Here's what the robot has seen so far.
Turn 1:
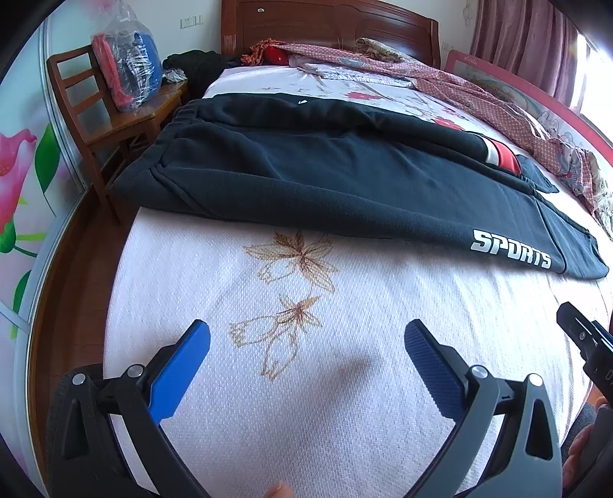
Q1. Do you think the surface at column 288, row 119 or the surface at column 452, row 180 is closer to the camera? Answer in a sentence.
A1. Of the surface at column 452, row 180 and the surface at column 288, row 119, the one nearer the lens is the surface at column 452, row 180.

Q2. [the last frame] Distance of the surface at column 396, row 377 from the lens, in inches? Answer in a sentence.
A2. The camera is separated from the surface at column 396, row 377 by 5.1 inches.

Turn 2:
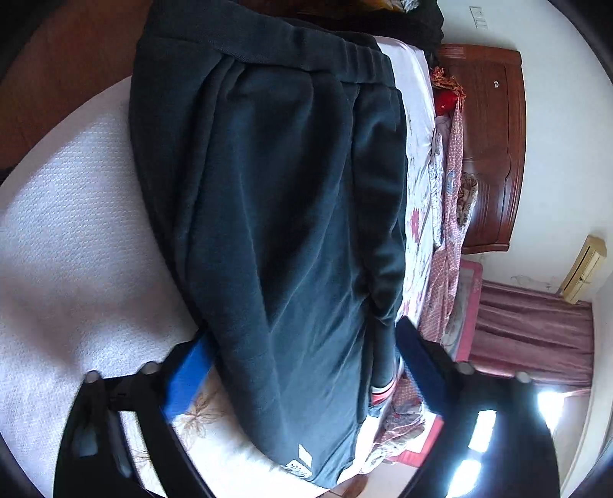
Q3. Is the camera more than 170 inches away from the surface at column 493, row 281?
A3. Nope

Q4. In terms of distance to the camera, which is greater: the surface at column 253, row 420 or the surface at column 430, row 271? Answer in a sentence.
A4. Of the surface at column 253, row 420 and the surface at column 430, row 271, the one with the larger depth is the surface at column 430, row 271.

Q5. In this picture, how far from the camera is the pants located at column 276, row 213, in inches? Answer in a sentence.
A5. The image puts the pants located at column 276, row 213 at a depth of 5.5 inches.

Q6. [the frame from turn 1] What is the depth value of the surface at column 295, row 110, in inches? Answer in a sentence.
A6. The surface at column 295, row 110 lies at roughly 12.2 inches from the camera.

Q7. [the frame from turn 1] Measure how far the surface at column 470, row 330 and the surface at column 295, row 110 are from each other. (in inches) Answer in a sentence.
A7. Measured in 3D, the distance from the surface at column 470, row 330 to the surface at column 295, row 110 is 14.0 inches.

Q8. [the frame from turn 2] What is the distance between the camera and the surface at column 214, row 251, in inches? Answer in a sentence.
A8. The range from the camera to the surface at column 214, row 251 is 3.6 inches.

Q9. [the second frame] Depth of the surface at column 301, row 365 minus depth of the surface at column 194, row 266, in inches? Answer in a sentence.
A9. Taking the surface at column 194, row 266 as the reference, the surface at column 301, row 365 is farther away by 4.3 inches.

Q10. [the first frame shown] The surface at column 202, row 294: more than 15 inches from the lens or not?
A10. Nope

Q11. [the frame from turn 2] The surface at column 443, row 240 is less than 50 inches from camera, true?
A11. Yep

